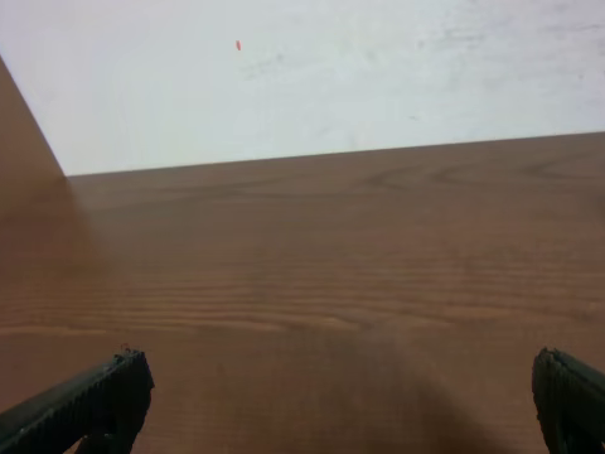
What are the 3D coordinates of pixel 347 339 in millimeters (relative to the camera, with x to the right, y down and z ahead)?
(35, 87, 314)

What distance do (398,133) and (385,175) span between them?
0.291 ft

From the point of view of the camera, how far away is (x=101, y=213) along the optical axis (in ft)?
1.901

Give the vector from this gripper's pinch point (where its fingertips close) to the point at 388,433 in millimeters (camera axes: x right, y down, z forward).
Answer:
(46, 92, 150)

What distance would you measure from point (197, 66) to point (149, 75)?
75mm

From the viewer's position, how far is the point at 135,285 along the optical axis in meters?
0.425

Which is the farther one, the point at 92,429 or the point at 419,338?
the point at 419,338

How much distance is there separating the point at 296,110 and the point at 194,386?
0.408 m

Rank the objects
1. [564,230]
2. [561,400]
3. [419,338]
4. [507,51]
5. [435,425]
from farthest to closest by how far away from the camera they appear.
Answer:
1. [507,51]
2. [564,230]
3. [419,338]
4. [435,425]
5. [561,400]

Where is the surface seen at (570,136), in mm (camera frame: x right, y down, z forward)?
(372, -126, 537)

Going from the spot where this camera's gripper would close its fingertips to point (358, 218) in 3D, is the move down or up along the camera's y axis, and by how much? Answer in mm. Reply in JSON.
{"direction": "up", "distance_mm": 43}

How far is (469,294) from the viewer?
329mm

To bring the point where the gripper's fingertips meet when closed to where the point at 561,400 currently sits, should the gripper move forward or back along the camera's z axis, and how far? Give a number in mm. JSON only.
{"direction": "back", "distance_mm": 17}

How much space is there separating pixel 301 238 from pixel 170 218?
0.626 ft

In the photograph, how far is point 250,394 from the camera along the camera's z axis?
289mm

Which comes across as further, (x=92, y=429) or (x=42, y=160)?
(x=42, y=160)

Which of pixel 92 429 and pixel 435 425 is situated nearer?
pixel 92 429

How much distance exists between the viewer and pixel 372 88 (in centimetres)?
55.2

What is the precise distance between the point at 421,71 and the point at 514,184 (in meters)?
0.193

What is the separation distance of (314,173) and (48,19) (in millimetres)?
416

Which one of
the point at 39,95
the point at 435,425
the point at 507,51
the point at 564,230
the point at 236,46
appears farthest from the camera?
the point at 39,95

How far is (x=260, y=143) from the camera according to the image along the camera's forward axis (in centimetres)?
63.0

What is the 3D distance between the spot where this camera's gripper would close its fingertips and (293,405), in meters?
0.200

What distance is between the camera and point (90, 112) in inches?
25.63

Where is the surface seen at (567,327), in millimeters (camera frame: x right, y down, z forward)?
(194, 73, 283)

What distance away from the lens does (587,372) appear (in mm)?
72

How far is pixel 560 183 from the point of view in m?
0.444
